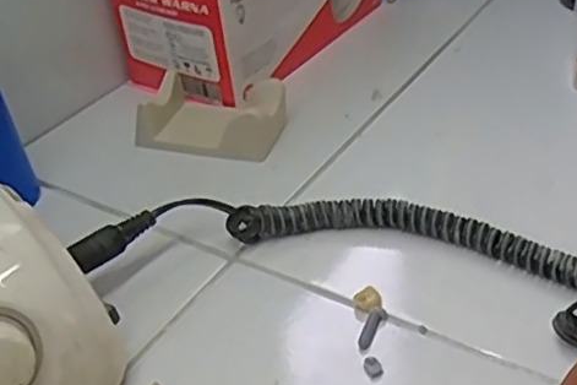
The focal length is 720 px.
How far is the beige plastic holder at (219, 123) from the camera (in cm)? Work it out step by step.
Opposite edges: (136, 110), (286, 122)
True size ~ 9.7 cm
Size in the image = sqrt((286 - 136)**2 + (122 - 110)**2) = 150 px
Depth = focal length * true size / size in the image = 720 * 9.7 / 150 = 46.6 cm
